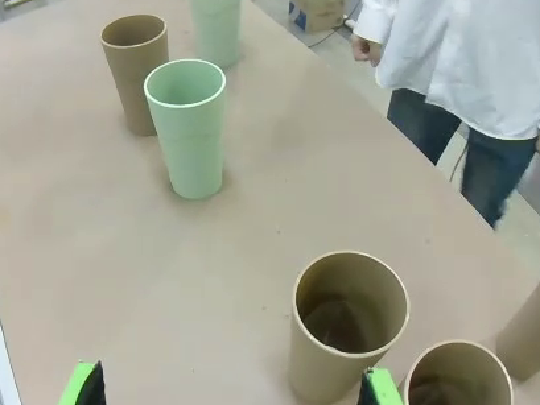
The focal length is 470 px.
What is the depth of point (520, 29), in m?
0.56
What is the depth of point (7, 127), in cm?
72.8
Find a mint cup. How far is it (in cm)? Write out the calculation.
Position in the image: (184, 90)
Edges: (156, 129), (222, 129)
Span in the image = 222 - 156 = 66 px
True span: about 7.3 cm
Distance = focal length * true span / span in the image = 470 * 7.3 / 66 = 52.0 cm
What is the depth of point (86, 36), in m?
0.88
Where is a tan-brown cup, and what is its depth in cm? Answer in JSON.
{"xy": [539, 326], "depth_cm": 35.8}
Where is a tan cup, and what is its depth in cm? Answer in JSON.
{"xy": [131, 63], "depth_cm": 56.6}
